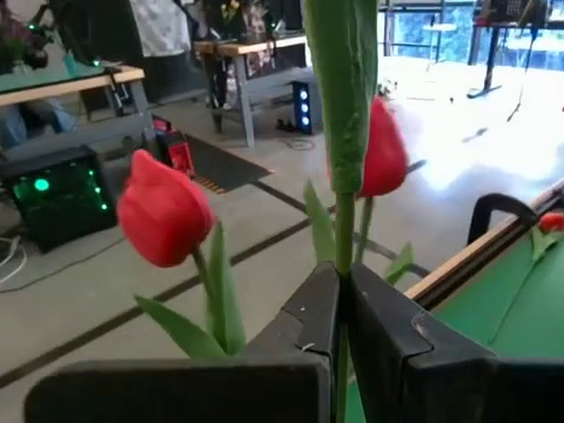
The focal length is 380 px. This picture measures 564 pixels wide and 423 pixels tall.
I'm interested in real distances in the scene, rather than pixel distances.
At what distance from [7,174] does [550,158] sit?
3609 mm

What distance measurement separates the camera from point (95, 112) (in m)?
3.000

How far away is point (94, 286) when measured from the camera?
6.611 feet

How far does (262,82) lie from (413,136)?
1.433m

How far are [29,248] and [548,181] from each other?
11.069ft

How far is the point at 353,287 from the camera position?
0.088 m

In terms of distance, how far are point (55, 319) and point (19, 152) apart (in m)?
1.116

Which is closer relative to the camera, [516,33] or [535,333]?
[535,333]

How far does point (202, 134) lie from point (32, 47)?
1.688 meters

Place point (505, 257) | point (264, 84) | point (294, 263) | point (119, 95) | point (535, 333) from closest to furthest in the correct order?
point (535, 333), point (505, 257), point (294, 263), point (119, 95), point (264, 84)

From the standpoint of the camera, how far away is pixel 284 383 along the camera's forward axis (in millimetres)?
35

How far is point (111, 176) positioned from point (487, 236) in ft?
9.760

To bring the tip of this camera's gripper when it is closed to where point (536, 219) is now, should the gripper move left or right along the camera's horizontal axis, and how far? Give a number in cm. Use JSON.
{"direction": "right", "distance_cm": 40.8}

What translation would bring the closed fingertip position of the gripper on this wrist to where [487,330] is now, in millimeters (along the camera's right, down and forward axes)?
(237, 128, 343)

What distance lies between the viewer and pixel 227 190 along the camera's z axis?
109.70 inches

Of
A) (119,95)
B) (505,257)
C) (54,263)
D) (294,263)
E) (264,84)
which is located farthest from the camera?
(264,84)

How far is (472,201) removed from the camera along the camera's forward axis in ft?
7.719

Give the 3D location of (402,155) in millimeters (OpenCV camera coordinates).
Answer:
(52, -24, 160)

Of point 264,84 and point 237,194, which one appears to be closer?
point 237,194

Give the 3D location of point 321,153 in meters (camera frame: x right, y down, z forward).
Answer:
(0.340, -0.495, 3.245)

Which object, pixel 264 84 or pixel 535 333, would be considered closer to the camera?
pixel 535 333

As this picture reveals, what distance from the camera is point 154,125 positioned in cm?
289.7

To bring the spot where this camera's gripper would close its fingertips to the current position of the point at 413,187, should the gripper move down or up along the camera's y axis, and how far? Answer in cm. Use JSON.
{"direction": "up", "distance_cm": 18.7}

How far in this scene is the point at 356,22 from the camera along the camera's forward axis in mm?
81

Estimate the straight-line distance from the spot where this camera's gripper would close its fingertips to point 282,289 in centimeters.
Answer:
173.8

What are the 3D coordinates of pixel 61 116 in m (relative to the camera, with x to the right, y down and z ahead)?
(-1.551, -0.667, 2.781)

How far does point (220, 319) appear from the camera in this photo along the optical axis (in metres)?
0.173
